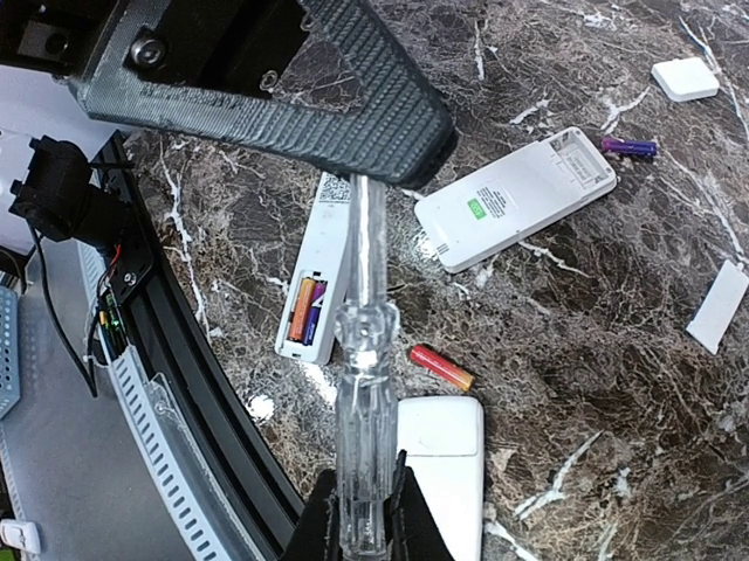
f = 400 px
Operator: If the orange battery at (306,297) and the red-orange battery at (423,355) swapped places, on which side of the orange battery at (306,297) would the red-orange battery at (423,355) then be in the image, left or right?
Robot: left
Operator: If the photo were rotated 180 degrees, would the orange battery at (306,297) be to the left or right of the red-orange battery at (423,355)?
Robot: right
